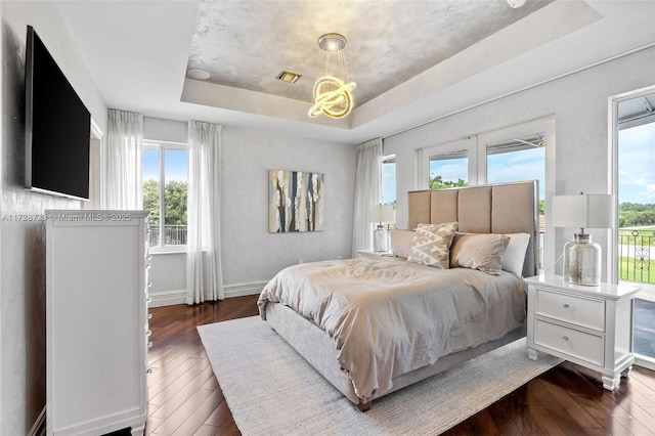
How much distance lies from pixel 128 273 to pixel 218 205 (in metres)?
2.88

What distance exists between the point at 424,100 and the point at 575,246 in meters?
2.14

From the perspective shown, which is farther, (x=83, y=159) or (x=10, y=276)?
(x=83, y=159)

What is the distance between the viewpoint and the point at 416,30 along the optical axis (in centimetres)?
278

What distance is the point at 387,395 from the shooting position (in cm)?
217

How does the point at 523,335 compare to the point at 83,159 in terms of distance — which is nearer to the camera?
the point at 83,159

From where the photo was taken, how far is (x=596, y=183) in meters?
2.80

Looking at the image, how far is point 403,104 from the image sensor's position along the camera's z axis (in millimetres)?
3893

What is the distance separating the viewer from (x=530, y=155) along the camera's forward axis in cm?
342

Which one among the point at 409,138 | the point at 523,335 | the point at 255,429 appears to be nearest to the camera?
the point at 255,429

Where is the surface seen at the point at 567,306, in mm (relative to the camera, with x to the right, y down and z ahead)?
(1881, 694, 2479)

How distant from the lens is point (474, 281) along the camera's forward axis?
8.57ft

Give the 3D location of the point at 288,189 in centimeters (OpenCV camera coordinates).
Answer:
(-66, -47, 527)

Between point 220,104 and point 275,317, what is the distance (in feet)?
8.79

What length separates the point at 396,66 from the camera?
11.4 ft

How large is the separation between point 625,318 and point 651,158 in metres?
1.34

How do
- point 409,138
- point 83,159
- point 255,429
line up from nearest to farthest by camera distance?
point 255,429 → point 83,159 → point 409,138

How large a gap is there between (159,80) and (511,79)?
11.5 feet

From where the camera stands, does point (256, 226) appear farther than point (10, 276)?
Yes

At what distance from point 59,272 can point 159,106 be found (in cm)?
288

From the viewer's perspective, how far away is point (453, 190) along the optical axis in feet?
13.0

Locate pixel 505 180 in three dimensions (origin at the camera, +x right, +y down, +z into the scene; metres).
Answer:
(2.05, -0.43, 3.66)

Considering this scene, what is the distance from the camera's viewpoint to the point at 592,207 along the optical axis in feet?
7.93
